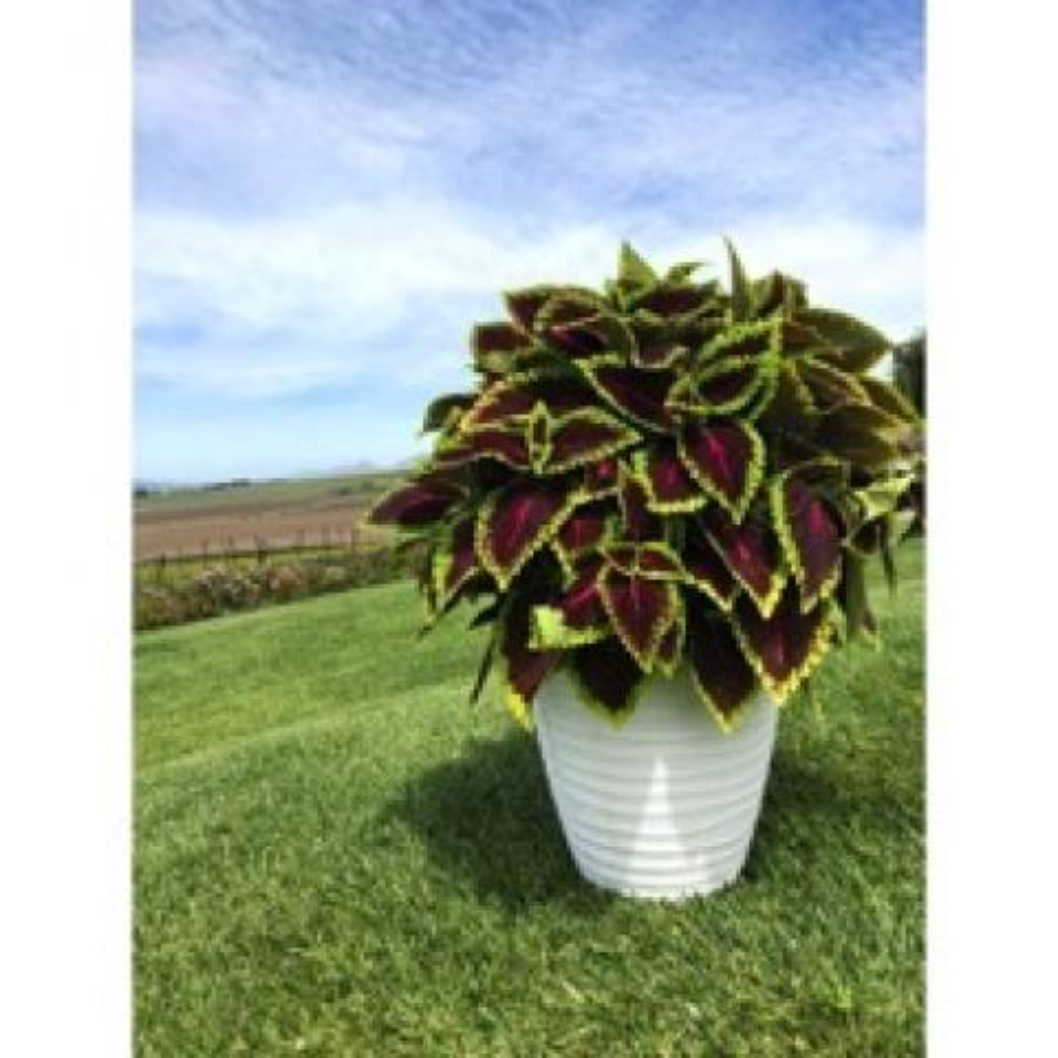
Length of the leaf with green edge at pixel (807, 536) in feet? 0.5 feet
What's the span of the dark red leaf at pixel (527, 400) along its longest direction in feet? 0.5 feet
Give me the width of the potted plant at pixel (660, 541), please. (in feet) 2.1 feet
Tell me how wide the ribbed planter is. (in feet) 1.0 feet
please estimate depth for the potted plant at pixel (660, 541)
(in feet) 7.1 feet
